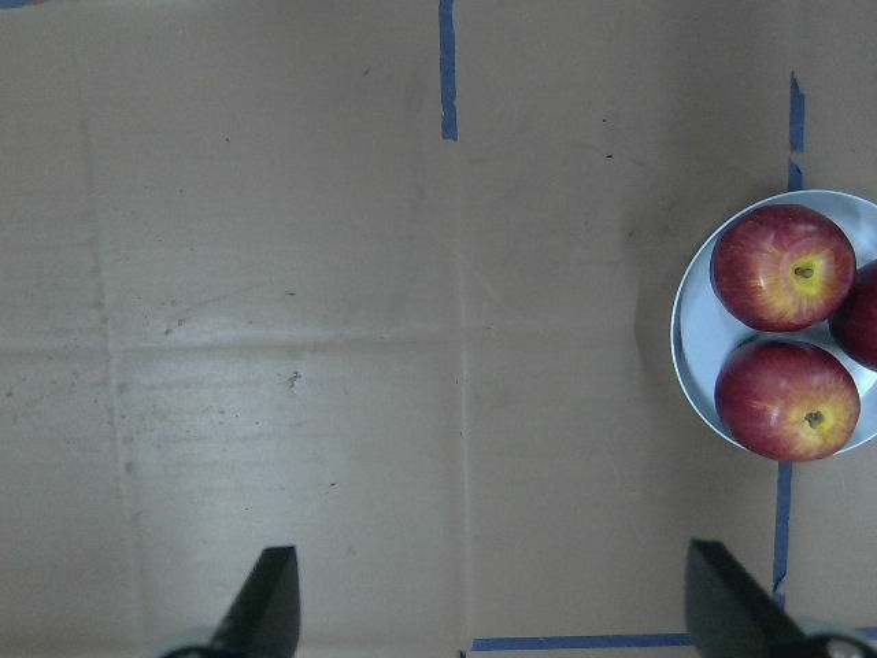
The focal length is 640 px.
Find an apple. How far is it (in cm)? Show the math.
Pixel: (784, 261)
Opposite edges: (783, 204), (783, 331)
Apparent span = 331 - 204 = 127 px
Real span ~ 7.6 cm
Depth = focal length * real span / apparent span = 640 * 7.6 / 127 = 38.3 cm
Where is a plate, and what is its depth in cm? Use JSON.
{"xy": [705, 332], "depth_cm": 43.9}
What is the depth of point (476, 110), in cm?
42.8
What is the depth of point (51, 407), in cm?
45.6
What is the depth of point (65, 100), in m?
0.430
